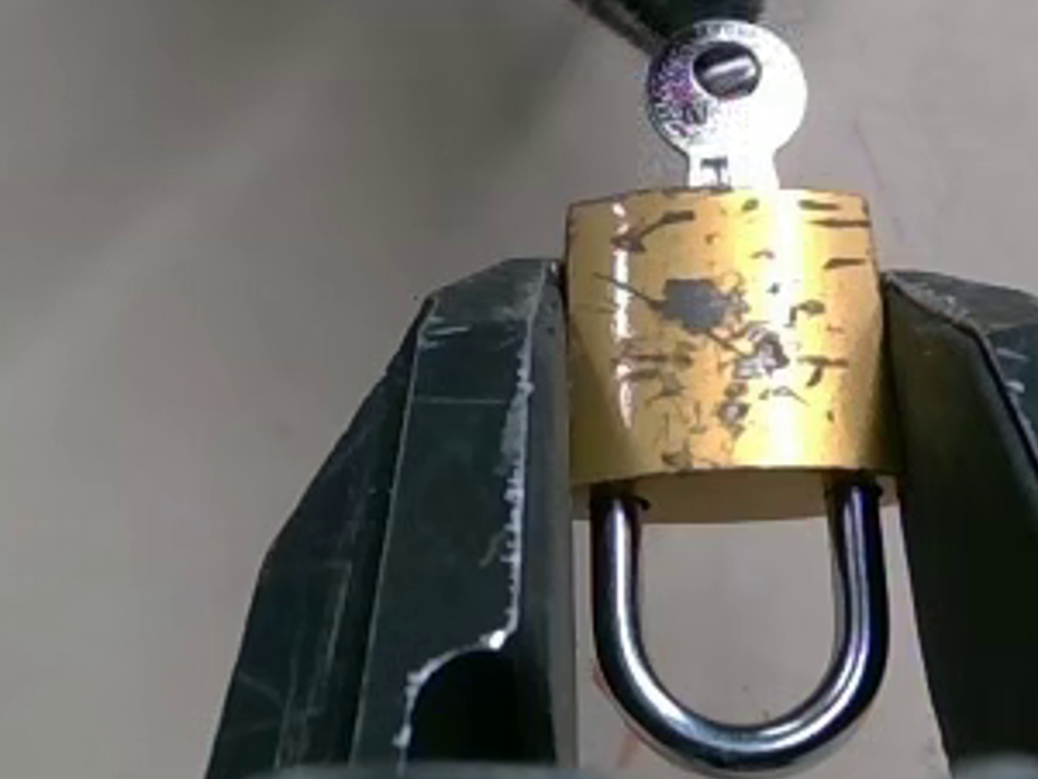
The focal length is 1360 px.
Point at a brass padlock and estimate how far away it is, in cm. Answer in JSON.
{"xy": [725, 294], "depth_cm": 10.2}
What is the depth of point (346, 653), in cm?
6.4
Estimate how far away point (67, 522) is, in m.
0.150
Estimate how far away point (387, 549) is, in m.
0.068
